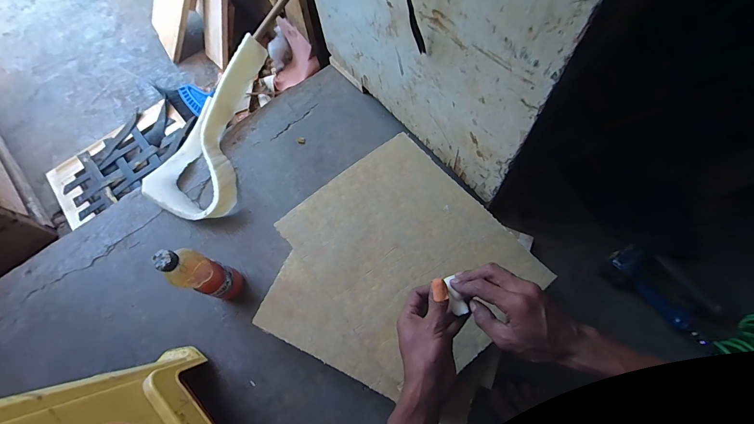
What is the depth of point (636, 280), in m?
0.62
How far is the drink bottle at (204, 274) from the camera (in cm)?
60.1
